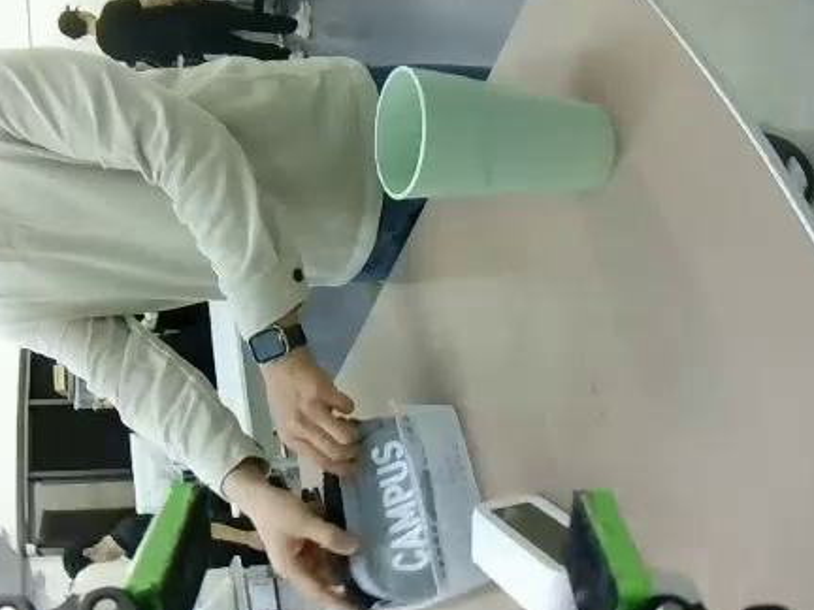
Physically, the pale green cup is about 172 millimeters in length.
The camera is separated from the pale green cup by 408 millimeters.
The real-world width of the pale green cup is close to 73 millimeters.
